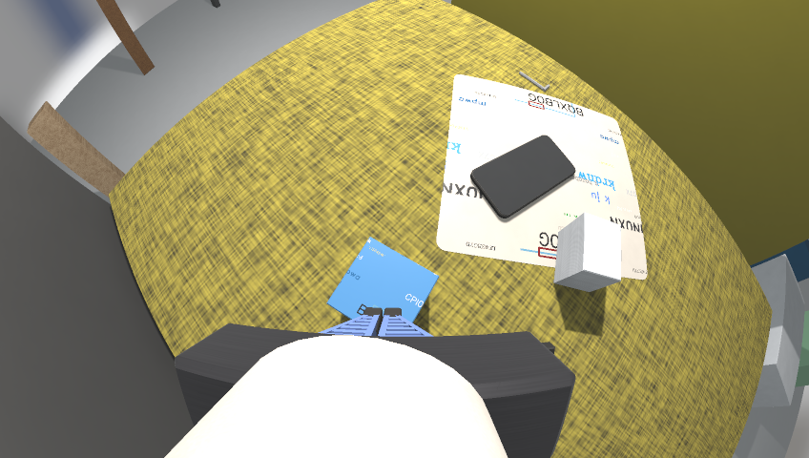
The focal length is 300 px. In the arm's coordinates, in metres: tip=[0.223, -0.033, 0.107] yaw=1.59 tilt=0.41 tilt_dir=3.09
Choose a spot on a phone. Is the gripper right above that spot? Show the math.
Phone: pixel (522, 175)
Going straight down, the gripper lands at: (387, 326)
Offset right in the picture ~ 0.168 m
Offset up in the picture ~ 0.187 m
Picture right, in the arm's axes = (cos(yaw), sin(yaw)) = (cos(1.59), sin(1.59)) = (-0.019, 1.000)
Picture up, in the arm's axes = (-sin(yaw), cos(yaw)) = (-1.000, -0.019)
Move = offset right * picture right + offset up * picture up = 0.168 * (-0.019, 1.000) + 0.187 * (-1.000, -0.019) = (-0.190, 0.164) m
New position = tip + move = (0.223, -0.033) + (-0.190, 0.164) = (0.033, 0.131) m
Distance to move = sqrt((-0.190)**2 + 0.164**2) = 0.251 m
Lined up (within 0.02 m)? 0.251 >= 0.02, so no
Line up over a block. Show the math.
Block: pixel (589, 254)
Going straight down, the gripper lands at: (387, 326)
Offset right in the picture ~ 0.203 m
Offset up in the picture ~ 0.063 m
Picture right, in the arm's axes = (cos(yaw), sin(yaw)) = (cos(1.59), sin(1.59)) = (-0.019, 1.000)
Picture up, in the arm's axes = (-sin(yaw), cos(yaw)) = (-1.000, -0.019)
Move = offset right * picture right + offset up * picture up = 0.203 * (-0.019, 1.000) + 0.063 * (-1.000, -0.019) = (-0.067, 0.202) m
New position = tip + move = (0.223, -0.033) + (-0.067, 0.202) = (0.156, 0.169) m
Distance to move = sqrt((-0.067)**2 + 0.202**2) = 0.213 m
Lined up to begin with (within 0.02 m)? 0.213 >= 0.02, so no
